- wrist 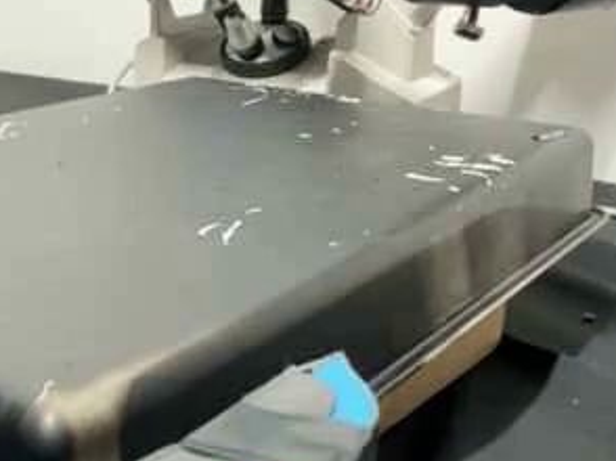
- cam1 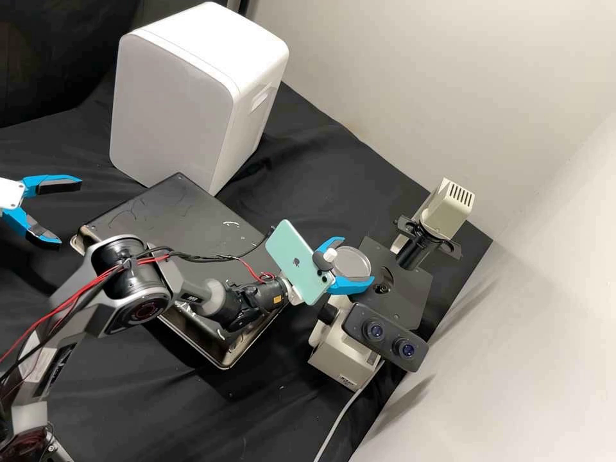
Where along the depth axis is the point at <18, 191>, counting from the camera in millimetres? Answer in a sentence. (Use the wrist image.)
It's roughly 354 mm from the lens.

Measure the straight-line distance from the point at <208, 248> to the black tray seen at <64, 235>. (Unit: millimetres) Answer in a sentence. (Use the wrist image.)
The distance is about 50 mm.

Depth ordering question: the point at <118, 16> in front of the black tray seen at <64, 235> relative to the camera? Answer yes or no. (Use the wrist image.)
No

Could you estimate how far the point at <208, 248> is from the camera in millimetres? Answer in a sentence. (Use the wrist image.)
I'd estimate 301 mm.

